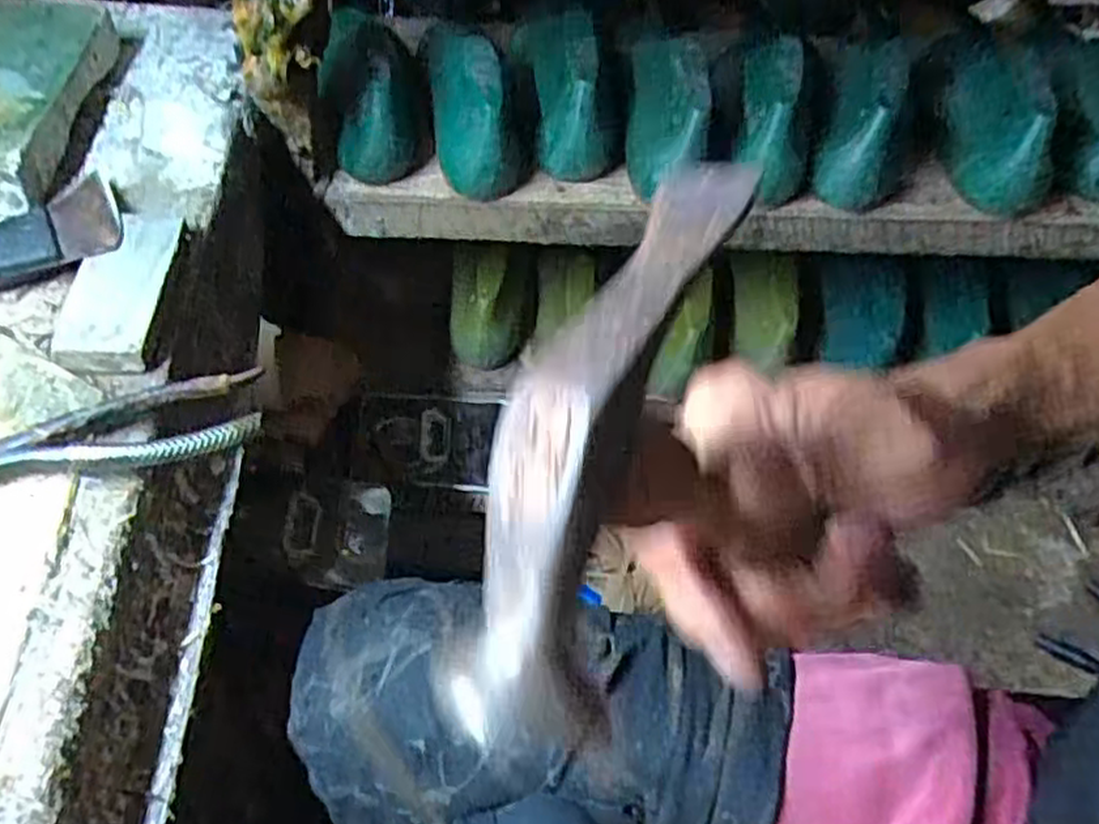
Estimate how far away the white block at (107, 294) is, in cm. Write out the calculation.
Edge pixels: (135, 214), (93, 373)
Actual size ≈ 9.2 cm
Size in the image = √((135 - 93)² + (373 - 214)²) = 164 px
Focal length ≈ 830 px
Distance from the camera = focal length × actual size / size in the image = 830 × 9.2 / 164 = 46.6 cm
